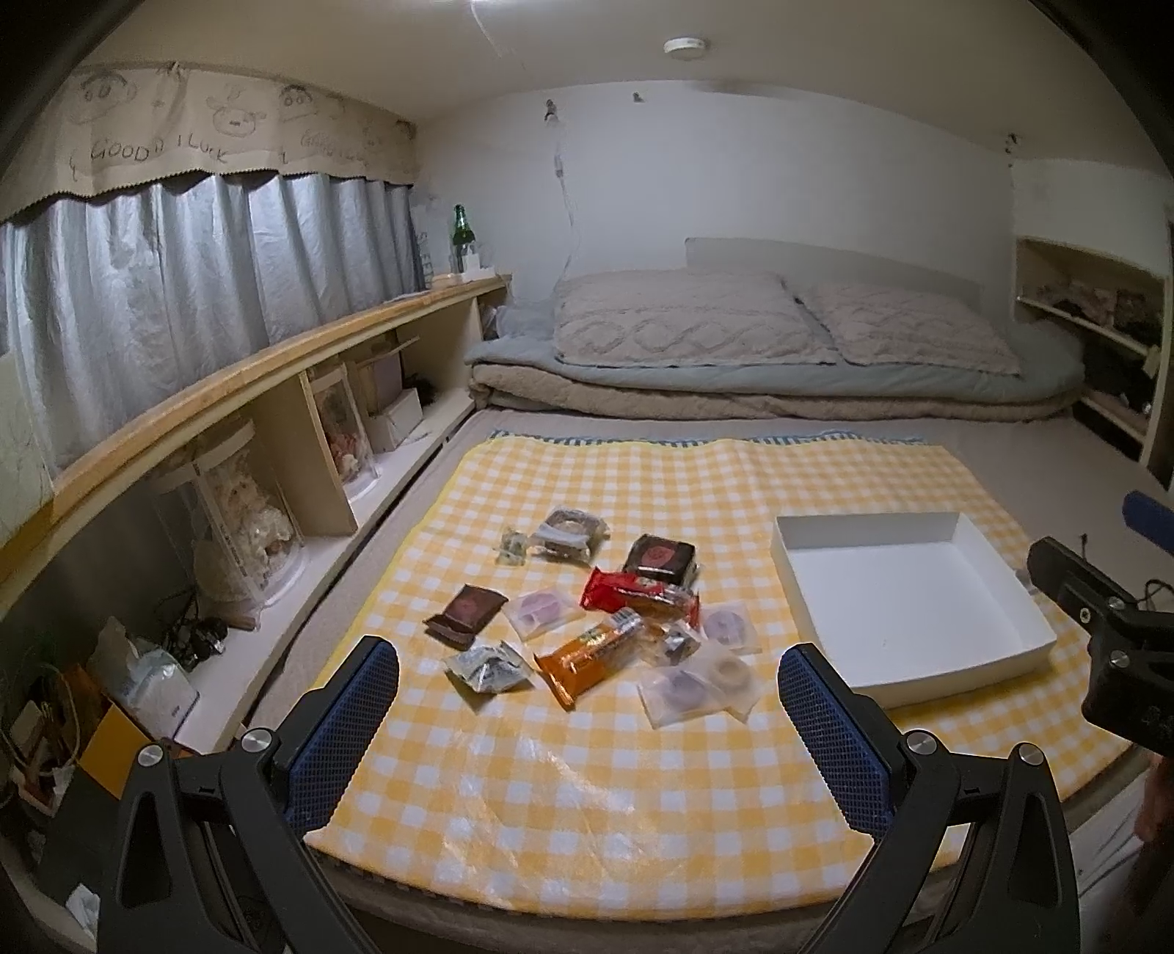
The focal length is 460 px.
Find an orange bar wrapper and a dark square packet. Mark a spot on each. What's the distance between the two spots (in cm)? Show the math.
Orange bar wrapper: at (588, 654), depth ≈ 40.7 cm
Dark square packet: at (659, 556), depth ≈ 52.9 cm
Difference across the image ≈ 11.4 cm
Depth difference = 52.9 − 40.7 = 12.2 cm
Distance = √(difference across the image² + depth difference²) = √(11.4² + 12.2²) = 16.7 cm
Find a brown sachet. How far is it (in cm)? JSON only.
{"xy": [467, 613], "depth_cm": 46.9}
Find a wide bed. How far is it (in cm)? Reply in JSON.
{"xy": [734, 425], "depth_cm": 95.6}
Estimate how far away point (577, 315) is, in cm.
110.2
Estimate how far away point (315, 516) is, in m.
0.592
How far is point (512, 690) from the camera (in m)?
0.395
